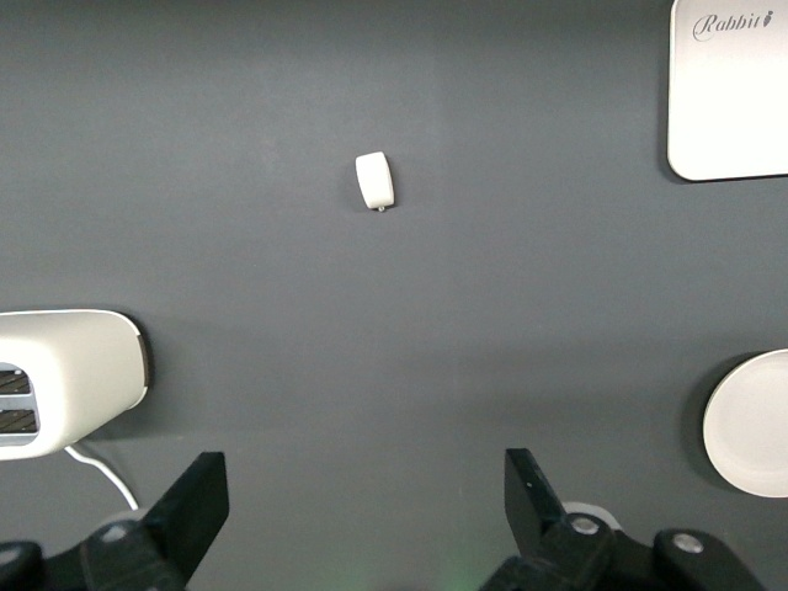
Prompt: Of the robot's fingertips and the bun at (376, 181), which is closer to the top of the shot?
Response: The bun at (376, 181)

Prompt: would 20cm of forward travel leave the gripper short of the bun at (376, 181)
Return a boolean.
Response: True

